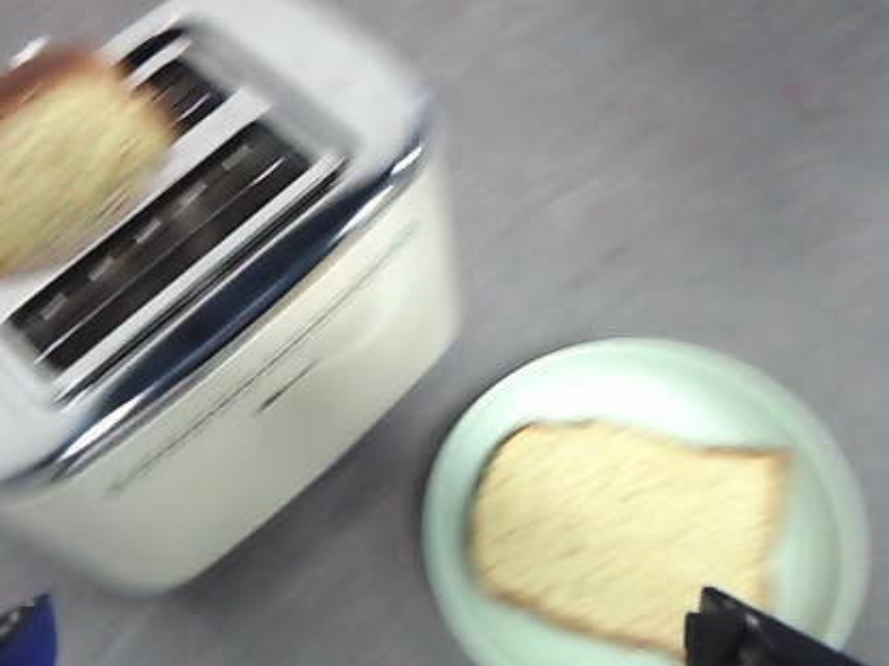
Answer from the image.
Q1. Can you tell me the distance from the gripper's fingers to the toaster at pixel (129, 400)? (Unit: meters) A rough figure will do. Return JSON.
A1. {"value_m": 0.24}

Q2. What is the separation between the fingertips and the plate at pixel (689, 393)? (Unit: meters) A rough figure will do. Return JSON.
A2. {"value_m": 0.40}

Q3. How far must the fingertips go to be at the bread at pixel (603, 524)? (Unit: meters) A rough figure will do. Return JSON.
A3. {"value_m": 0.36}

